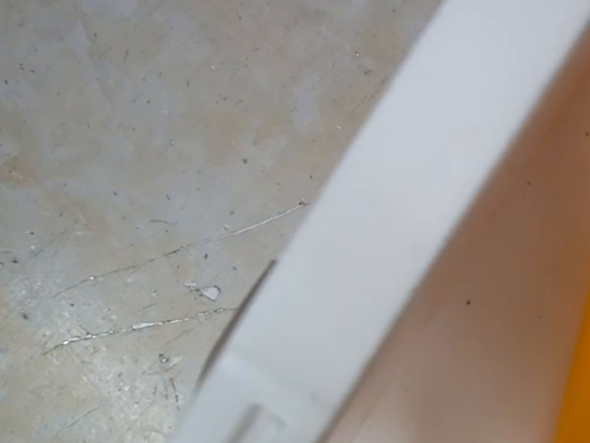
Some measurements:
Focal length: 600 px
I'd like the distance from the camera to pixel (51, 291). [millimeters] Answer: 321 millimeters.
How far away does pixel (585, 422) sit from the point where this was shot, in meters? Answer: 0.09 meters.
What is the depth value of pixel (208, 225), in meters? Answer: 0.31 meters.
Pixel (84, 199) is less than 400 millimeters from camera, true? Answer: Yes.
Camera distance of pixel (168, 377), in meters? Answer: 0.31 meters.
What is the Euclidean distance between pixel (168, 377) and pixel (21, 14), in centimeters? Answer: 16 centimeters.
